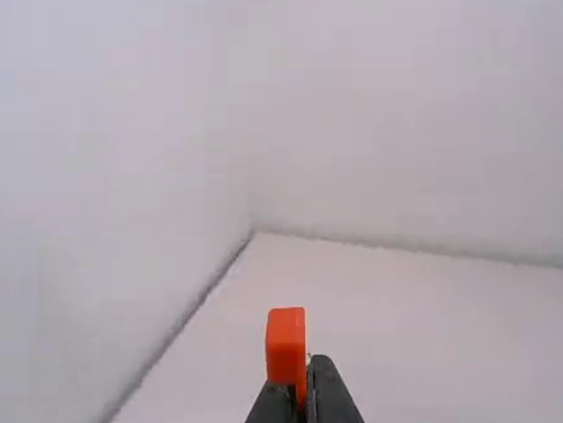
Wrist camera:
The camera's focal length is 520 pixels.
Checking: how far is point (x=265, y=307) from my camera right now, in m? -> Its depth is about 0.815 metres.
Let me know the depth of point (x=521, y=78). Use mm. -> Depth: 818 millimetres.
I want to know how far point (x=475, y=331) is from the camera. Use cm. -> The camera is 75.0 centimetres from point (x=475, y=331).
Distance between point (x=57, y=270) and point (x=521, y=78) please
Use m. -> I'd say 0.739 metres.
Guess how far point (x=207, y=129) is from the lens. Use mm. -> Its depth is about 811 millimetres.
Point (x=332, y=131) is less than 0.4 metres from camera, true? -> Nope
